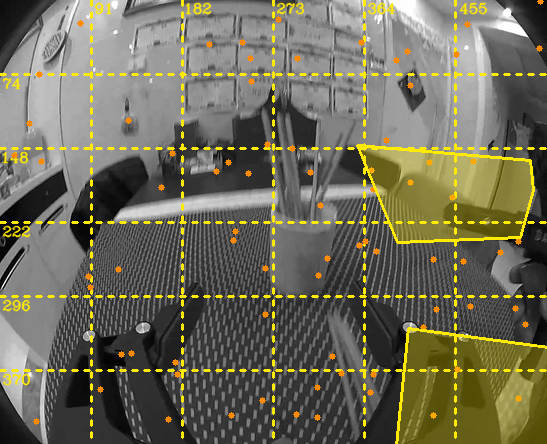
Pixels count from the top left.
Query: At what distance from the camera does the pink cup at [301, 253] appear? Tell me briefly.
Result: 233 mm or so.
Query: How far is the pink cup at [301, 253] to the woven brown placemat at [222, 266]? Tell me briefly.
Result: Around 140 mm.
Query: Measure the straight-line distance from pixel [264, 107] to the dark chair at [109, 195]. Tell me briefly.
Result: Estimated: 837 mm.
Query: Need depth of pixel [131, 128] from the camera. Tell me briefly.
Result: 817 mm.
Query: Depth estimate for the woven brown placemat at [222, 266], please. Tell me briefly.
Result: 314 mm, roughly.
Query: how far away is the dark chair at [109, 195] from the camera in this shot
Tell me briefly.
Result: Close to 528 mm.
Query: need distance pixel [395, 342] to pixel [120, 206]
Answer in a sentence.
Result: It's about 771 mm.
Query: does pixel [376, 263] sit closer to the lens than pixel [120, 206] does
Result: yes
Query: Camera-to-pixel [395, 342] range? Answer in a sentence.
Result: That's 62 mm.
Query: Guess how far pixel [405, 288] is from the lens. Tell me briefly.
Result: 274 mm or so.
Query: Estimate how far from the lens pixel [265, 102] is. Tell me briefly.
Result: Looks like 962 mm.
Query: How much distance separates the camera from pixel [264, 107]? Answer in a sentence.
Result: It's about 966 mm away.
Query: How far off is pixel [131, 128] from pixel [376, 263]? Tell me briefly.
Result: About 1195 mm.
